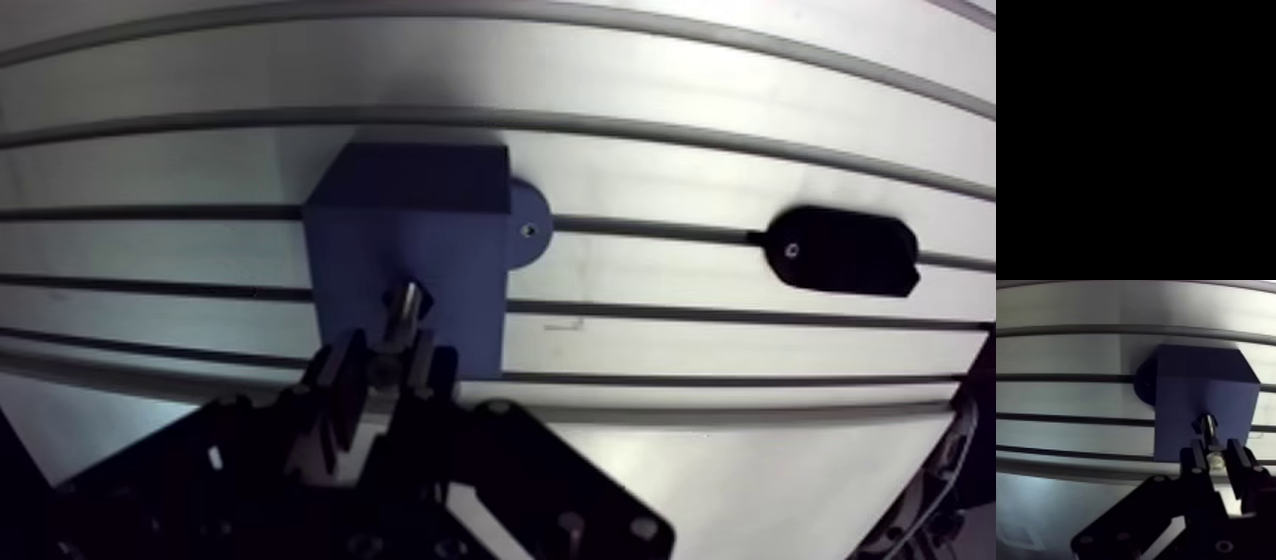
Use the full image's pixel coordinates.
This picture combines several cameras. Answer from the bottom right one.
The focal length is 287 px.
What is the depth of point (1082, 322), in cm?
23.7
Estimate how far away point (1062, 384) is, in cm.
27.4
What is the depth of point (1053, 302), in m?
0.226
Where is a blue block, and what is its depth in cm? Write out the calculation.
Position in the image: (1204, 403)
Edges: (1152, 407), (1259, 380)
Apparent span = √((1259 - 1152)² + (407 - 380)²) = 110 px
Real span ≈ 7.9 cm
Distance from the camera = focal length × real span / apparent span = 287 × 7.9 / 110 = 20.6 cm
